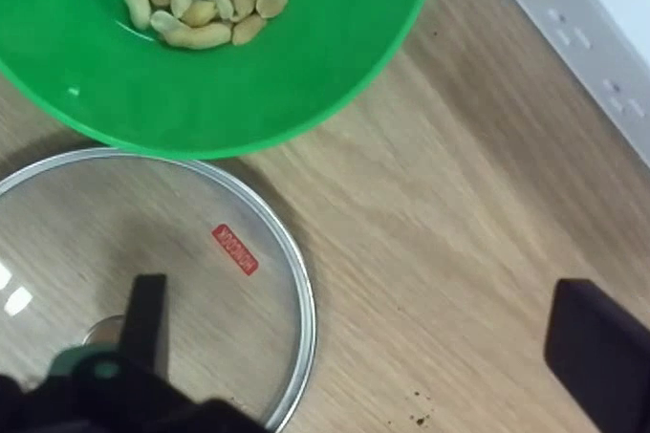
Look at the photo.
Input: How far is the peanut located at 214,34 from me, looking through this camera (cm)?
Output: 26.8
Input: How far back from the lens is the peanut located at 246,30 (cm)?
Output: 26.9
